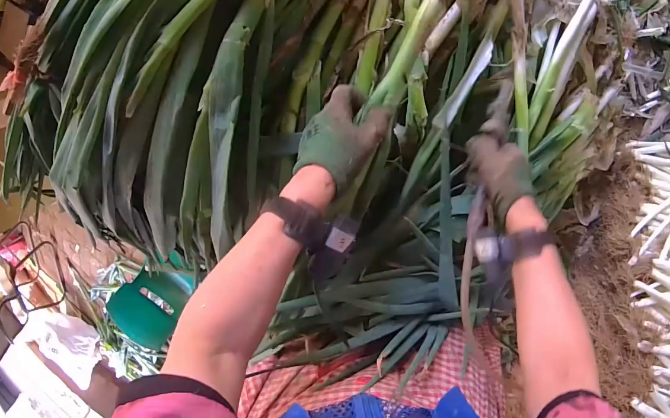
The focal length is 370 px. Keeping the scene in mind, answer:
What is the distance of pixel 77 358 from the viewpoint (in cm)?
166.4

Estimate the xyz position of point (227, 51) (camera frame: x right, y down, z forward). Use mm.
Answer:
(-128, -179, 380)

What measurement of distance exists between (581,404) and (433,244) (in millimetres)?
343

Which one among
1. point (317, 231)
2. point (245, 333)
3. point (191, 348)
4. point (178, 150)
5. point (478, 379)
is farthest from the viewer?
point (478, 379)

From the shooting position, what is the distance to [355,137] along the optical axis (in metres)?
0.38

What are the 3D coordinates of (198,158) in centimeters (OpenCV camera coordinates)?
(-17.9, -6.5, 44.9)

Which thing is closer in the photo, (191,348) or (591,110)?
(191,348)

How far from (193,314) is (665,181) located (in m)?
1.22

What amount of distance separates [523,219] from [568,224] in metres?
0.81

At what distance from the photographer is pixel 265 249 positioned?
13.12 inches

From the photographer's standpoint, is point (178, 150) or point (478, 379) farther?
point (478, 379)

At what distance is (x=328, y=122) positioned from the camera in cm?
38.3

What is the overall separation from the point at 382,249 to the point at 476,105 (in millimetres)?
286

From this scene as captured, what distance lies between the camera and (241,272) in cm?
31.8

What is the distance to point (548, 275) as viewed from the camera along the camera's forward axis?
35.4 cm

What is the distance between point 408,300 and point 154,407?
440mm

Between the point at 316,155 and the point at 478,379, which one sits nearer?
the point at 316,155

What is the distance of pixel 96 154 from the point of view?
0.43 meters

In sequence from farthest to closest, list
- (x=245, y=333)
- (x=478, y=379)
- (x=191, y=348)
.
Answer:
1. (x=478, y=379)
2. (x=245, y=333)
3. (x=191, y=348)

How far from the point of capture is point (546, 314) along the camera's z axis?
33.6 cm

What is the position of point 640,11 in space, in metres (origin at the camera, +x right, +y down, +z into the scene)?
(0.849, -0.591, 0.651)

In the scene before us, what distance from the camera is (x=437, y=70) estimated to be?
20.07 inches

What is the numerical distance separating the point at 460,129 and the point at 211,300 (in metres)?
0.47
